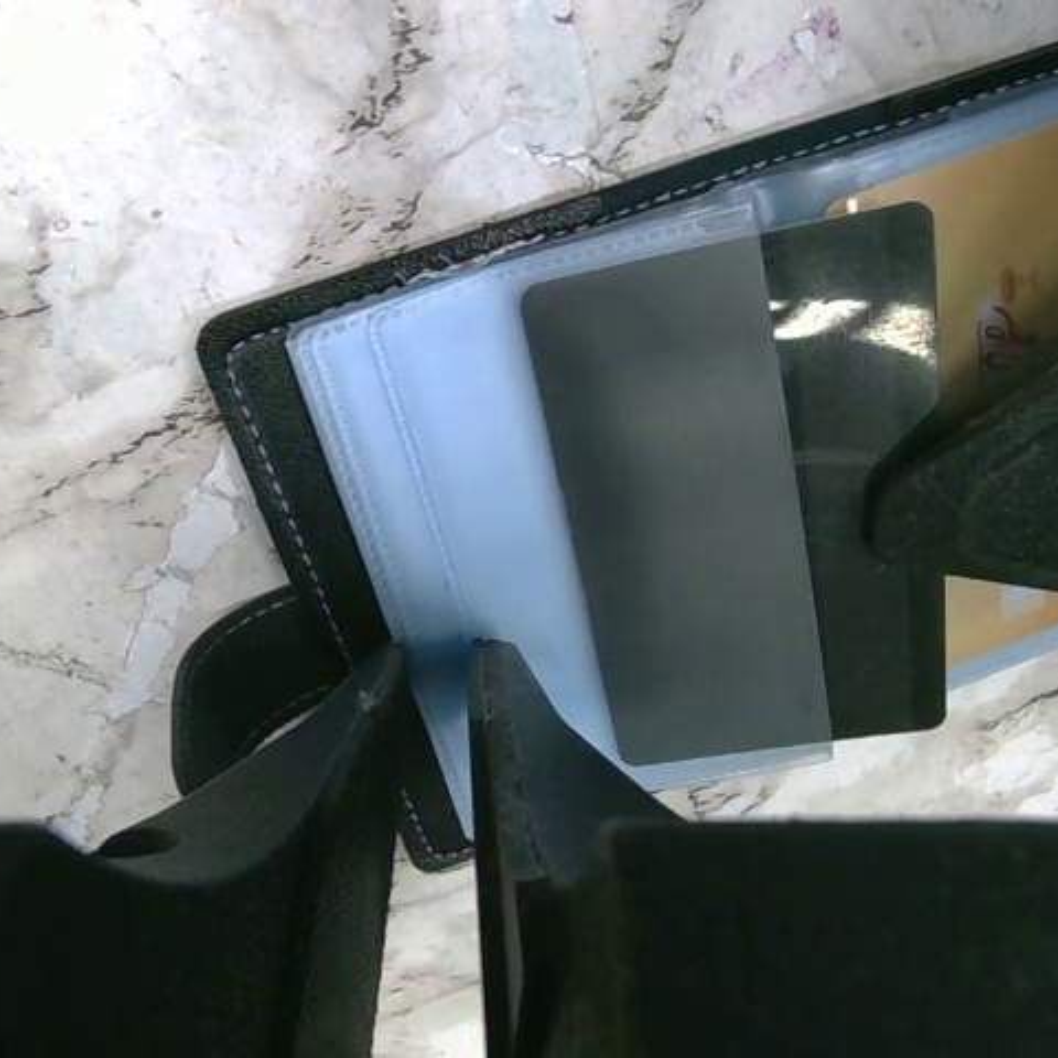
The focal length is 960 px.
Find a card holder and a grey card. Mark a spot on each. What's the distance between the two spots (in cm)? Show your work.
Card holder: pixel (329, 607), depth ≈ 14.4 cm
Grey card: pixel (649, 329), depth ≈ 13.3 cm
Gap across the image ≈ 6.1 cm
Depth gap = 14.4 - 13.3 = 1.1 cm
Distance = √(gap across the image² + depth gap²) = √(6.1² + 1.1²) = 6.2 cm
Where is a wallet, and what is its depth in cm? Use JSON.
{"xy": [265, 662], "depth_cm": 14.7}
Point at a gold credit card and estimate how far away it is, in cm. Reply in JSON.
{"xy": [1050, 203], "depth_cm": 13.8}
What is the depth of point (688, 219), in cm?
13.0
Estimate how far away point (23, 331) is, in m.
0.124
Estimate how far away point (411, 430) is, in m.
0.136
